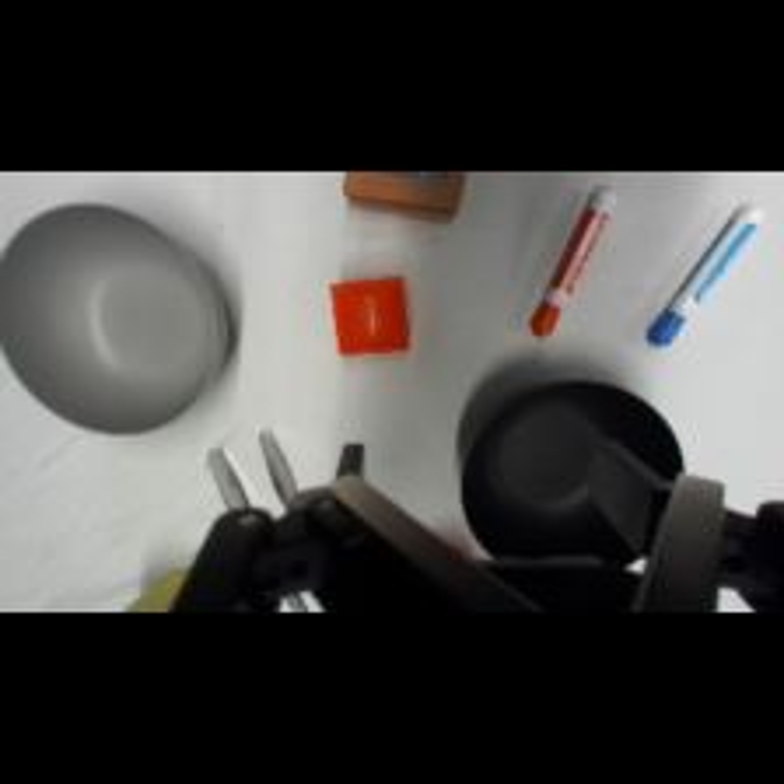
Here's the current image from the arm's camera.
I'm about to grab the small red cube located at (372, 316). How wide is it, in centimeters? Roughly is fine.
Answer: roughly 6 cm
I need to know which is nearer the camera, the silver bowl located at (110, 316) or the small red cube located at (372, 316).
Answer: the small red cube
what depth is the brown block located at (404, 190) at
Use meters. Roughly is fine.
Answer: roughly 0.32 m
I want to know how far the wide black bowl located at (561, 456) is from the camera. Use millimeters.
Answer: roughly 394 mm
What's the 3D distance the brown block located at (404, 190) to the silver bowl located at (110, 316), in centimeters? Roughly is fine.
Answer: roughly 28 cm
